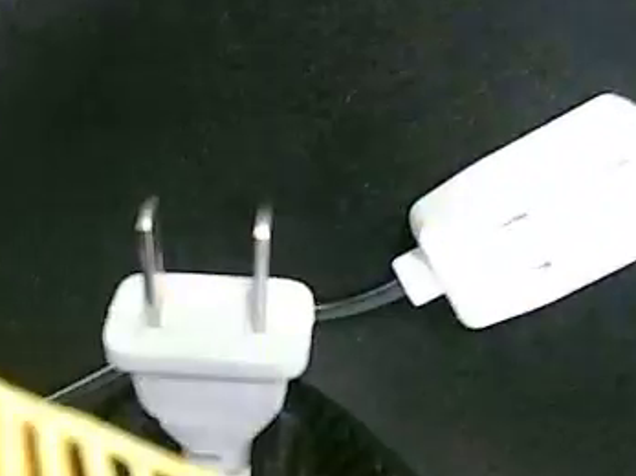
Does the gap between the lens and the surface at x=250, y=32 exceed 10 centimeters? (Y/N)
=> Y
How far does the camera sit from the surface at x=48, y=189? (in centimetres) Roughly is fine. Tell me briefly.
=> 18 centimeters from the camera.
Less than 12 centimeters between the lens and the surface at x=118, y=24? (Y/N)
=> N
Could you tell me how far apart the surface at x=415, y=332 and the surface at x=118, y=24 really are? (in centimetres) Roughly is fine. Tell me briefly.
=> 9 centimeters
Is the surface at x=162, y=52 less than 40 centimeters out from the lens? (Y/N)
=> Y
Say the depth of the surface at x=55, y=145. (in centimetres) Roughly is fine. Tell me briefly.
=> Roughly 18 centimeters.
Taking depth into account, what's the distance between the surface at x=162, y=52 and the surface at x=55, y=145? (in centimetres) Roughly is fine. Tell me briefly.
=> That's roughly 3 centimeters.
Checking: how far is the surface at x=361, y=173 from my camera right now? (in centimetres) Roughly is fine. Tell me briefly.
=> 18 centimeters, roughly.
